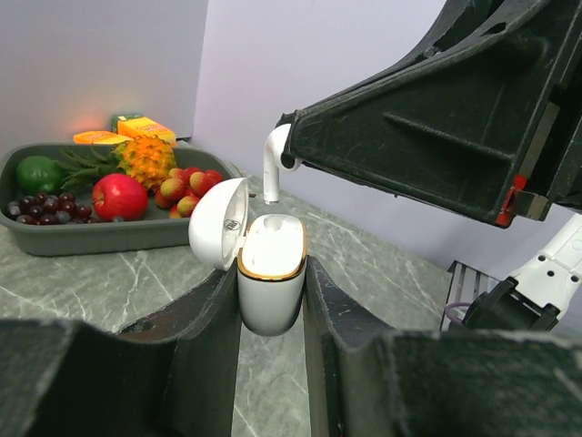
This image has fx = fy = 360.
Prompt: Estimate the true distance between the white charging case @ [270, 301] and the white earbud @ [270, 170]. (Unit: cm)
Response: 4.7 cm

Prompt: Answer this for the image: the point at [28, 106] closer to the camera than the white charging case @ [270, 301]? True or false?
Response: false

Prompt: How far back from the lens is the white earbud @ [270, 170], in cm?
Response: 12.9 cm

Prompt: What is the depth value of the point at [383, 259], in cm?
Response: 67.7 cm

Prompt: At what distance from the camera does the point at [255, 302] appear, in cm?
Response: 11.4 cm

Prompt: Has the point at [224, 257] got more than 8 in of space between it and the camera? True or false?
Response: false

